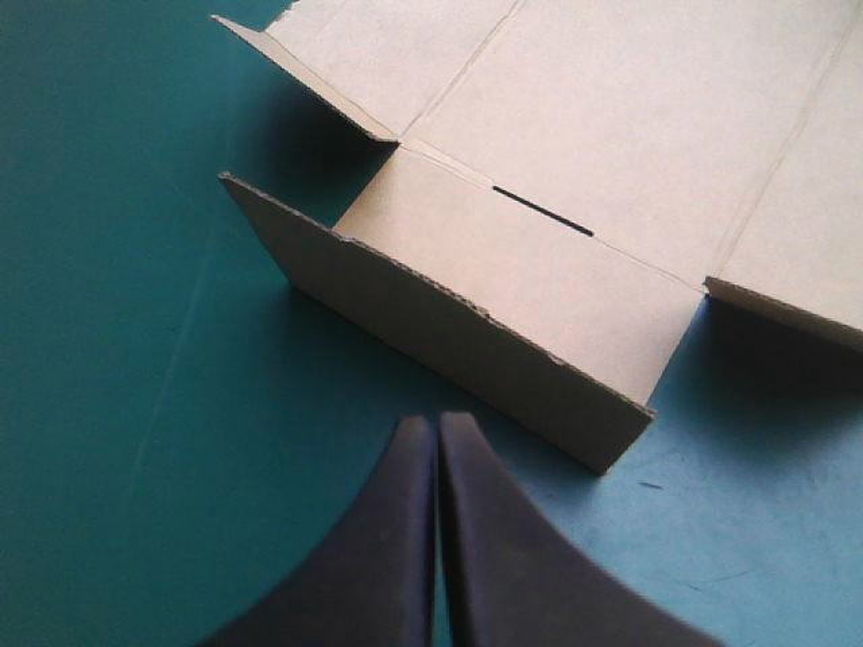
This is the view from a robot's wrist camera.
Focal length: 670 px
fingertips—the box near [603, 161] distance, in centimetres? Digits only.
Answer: 27.3
